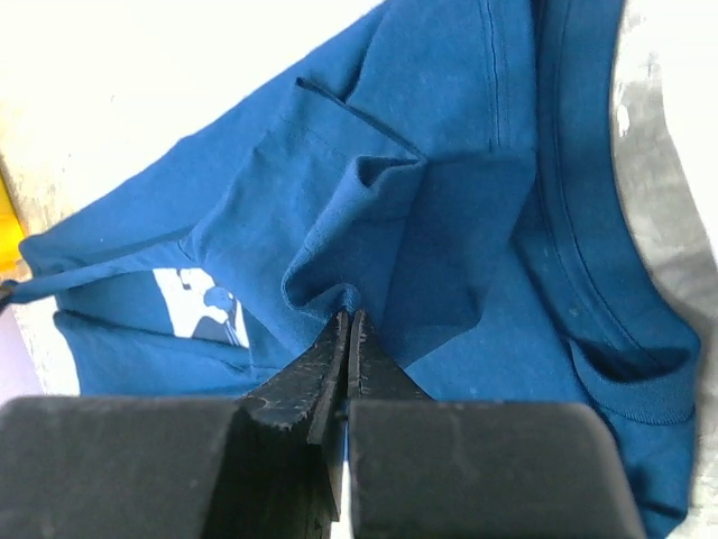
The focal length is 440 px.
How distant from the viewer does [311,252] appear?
0.534 ft

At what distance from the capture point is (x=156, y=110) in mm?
319

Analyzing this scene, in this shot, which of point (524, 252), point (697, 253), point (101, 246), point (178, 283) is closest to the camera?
point (697, 253)

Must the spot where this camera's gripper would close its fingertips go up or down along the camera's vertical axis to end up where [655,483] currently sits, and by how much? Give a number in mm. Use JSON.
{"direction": "down", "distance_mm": 67}

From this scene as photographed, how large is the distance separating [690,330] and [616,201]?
0.173ft

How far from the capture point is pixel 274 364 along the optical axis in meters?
0.290

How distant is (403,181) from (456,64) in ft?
0.172

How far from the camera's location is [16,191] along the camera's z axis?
21.28 inches

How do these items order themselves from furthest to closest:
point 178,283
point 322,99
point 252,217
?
point 178,283
point 252,217
point 322,99

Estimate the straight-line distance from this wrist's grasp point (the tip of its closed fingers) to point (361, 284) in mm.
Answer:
19

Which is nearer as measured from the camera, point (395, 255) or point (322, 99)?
point (395, 255)

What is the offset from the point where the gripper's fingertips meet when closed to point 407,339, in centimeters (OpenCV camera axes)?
(2.0, 0.9, 1.9)

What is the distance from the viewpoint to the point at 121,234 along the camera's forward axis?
383 millimetres

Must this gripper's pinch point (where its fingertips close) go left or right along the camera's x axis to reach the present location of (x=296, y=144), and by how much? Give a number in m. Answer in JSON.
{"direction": "left", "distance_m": 0.032}

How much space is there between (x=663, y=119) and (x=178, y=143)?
0.284 metres

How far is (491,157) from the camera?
174mm

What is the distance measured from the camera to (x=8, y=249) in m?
0.542

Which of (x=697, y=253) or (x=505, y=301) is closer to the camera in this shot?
(x=697, y=253)

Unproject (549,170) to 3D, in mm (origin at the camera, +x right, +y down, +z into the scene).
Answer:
(71, -38, 172)

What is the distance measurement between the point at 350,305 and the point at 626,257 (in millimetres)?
105

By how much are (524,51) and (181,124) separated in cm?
23.8

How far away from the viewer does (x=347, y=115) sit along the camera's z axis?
0.208 metres

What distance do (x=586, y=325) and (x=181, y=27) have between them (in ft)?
0.965

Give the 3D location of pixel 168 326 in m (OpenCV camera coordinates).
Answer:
(-0.175, 0.052, 0.386)

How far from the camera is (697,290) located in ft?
0.505

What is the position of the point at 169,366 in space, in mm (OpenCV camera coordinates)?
(-180, 90, 399)
